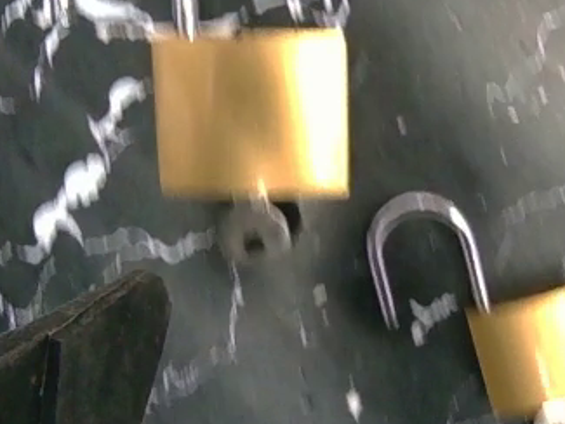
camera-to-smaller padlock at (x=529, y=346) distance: 193 mm
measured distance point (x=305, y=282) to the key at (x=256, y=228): 20 mm
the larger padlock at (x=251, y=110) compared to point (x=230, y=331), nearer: the larger padlock at (x=251, y=110)
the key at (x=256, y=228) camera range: 210 mm
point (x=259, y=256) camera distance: 212 mm
